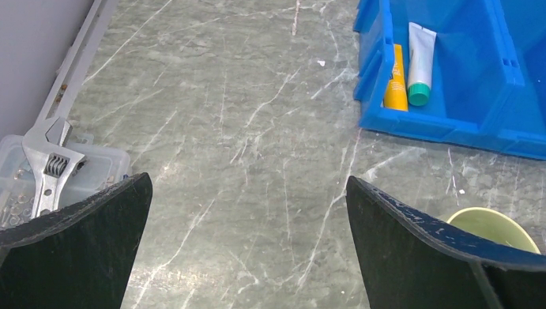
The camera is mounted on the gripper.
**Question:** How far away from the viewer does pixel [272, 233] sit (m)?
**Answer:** 0.391 metres

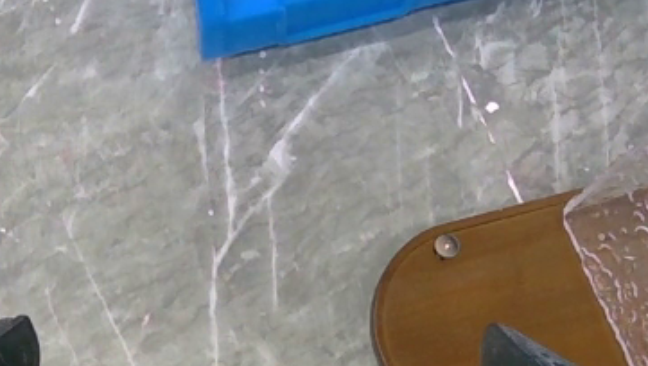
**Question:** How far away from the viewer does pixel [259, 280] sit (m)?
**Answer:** 0.378 metres

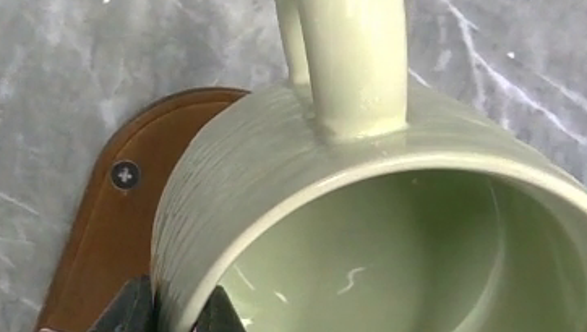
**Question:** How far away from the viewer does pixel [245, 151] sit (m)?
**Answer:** 0.143 metres

